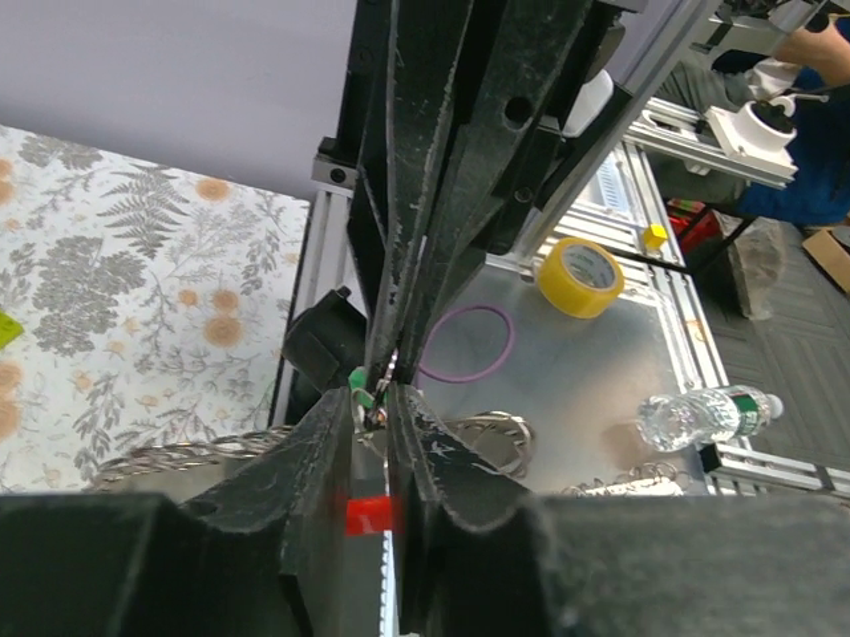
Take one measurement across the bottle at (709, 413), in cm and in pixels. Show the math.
Physical size ≈ 5.9 cm
Opposite edges: (705, 390), (715, 440)
Size in pixels = √((715 - 705)² + (440 - 390)²) = 51 px
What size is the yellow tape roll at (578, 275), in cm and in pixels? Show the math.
Physical size ≈ 10.3 cm
Opposite edges: (549, 253), (611, 303)
Size in pixels = √((611 - 549)² + (303 - 253)²) = 80 px
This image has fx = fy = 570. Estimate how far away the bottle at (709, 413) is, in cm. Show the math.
Depth = focal length · physical size / size in pixels = 570 · 5.9 / 51 = 65.9 cm
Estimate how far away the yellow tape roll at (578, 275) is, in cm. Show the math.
Depth = focal length · physical size / size in pixels = 570 · 10.3 / 80 = 73.4 cm
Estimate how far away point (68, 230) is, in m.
0.620
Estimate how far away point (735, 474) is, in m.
0.670
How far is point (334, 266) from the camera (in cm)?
69.6
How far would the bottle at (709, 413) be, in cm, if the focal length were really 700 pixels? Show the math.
Depth = focal length · physical size / size in pixels = 700 · 5.9 / 51 = 81.0 cm
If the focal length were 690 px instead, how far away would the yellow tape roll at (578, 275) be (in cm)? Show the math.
Depth = focal length · physical size / size in pixels = 690 · 10.3 / 80 = 88.8 cm
